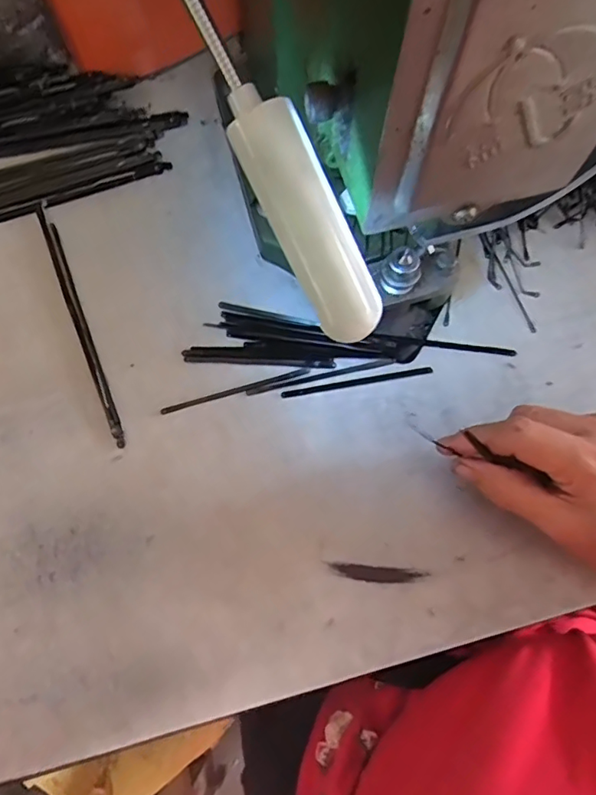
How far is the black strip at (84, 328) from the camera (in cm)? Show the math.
Endpoints: (41, 206), (121, 449)
Real size ~ 17.1 cm
Size in pixels = sqrt((121 - 41)**2 + (449 - 206)**2) = 256 px
Focal length ~ 550 px
Distance from the camera = focal length * real size / size in pixels = 550 * 17.1 / 256 = 36.7 cm
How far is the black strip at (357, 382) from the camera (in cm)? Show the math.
Endpoints: (281, 395), (432, 370)
Real size ~ 10.0 cm
Size in pixels = sqrt((432 - 281)**2 + (395 - 370)**2) = 153 px
Distance from the camera = focal length * real size / size in pixels = 550 * 10.0 / 153 = 35.9 cm
